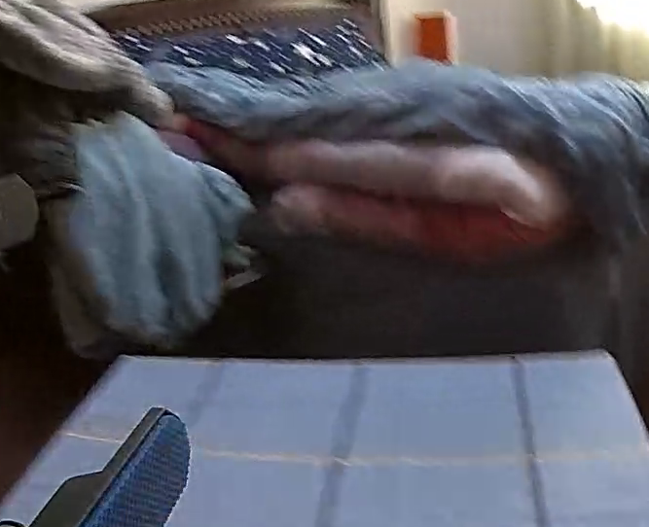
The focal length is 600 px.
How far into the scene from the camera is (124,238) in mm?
877

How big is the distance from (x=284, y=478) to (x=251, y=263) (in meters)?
0.675

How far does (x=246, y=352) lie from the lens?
1.142m

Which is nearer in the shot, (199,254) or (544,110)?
(544,110)

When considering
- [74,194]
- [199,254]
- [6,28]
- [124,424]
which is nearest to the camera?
[124,424]

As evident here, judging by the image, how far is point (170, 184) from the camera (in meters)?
0.972

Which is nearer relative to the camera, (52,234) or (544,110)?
(544,110)

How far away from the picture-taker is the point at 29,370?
176.4 centimetres

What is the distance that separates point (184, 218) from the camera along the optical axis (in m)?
0.969

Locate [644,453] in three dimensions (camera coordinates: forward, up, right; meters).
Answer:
(0.437, -0.167, 0.266)

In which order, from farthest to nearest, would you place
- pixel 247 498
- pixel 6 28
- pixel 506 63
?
1. pixel 506 63
2. pixel 6 28
3. pixel 247 498

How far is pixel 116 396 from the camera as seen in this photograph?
63.8 centimetres

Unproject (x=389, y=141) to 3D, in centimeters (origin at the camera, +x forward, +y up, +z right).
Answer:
(90.3, 18.8, 9.8)

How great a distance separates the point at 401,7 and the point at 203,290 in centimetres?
284.9

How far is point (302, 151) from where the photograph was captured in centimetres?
105.5

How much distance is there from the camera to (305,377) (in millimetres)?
634

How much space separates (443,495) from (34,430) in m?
1.409

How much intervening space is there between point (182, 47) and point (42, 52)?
5.307ft

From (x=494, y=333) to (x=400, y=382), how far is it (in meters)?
0.271

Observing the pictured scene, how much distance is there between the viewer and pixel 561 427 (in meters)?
0.492

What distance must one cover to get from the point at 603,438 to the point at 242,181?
91.5 centimetres

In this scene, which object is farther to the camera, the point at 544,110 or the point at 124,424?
the point at 544,110

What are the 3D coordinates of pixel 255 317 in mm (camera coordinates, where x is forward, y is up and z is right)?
(1139, -103, -134)
